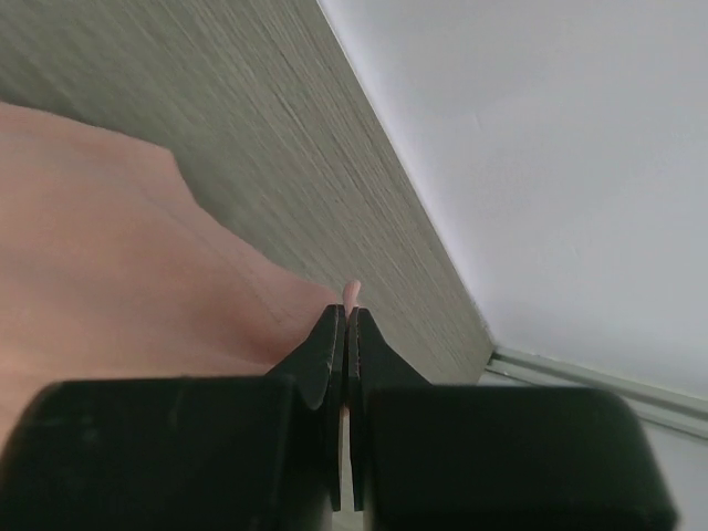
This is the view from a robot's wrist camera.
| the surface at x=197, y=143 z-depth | 8 inches |
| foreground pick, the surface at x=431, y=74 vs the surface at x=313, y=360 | the surface at x=313, y=360 |
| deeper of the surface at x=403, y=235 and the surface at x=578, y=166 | the surface at x=403, y=235 |
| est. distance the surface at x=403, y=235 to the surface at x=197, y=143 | 7 inches |
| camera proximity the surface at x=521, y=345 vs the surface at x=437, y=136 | the surface at x=437, y=136 |
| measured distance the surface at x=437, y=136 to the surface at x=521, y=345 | 11 inches |
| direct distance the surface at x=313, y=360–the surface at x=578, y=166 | 10 inches |
